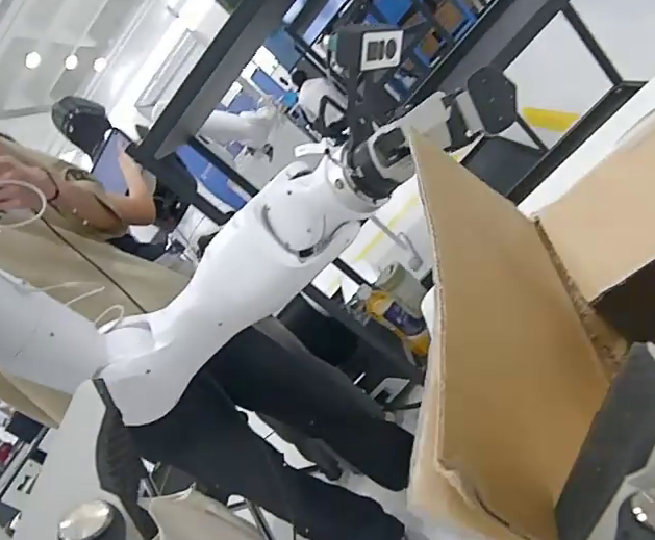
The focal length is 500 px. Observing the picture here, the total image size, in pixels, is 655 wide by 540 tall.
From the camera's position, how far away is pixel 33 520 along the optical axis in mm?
85

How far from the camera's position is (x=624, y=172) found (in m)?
0.32

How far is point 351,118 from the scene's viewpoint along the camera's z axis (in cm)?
51.7

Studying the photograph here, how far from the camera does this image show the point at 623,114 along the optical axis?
2.218 ft

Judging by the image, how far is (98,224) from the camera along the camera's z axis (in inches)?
42.86

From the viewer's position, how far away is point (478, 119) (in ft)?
1.60

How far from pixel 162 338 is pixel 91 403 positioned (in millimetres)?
549

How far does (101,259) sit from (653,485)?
3.501 ft

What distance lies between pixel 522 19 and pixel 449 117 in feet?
1.60

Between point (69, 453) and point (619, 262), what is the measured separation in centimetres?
28.3

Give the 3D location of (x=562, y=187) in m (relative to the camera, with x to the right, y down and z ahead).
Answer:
(0.315, -0.107, 0.685)

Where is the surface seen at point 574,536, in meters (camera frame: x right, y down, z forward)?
(0.043, 0.048, 0.082)

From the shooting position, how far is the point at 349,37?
0.49 metres

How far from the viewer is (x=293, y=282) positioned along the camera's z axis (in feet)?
2.02

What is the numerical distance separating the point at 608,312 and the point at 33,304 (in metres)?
0.56

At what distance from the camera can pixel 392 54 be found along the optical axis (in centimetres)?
52.4

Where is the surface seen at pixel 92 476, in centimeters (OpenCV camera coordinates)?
(-4.2, 3.7, 8.8)
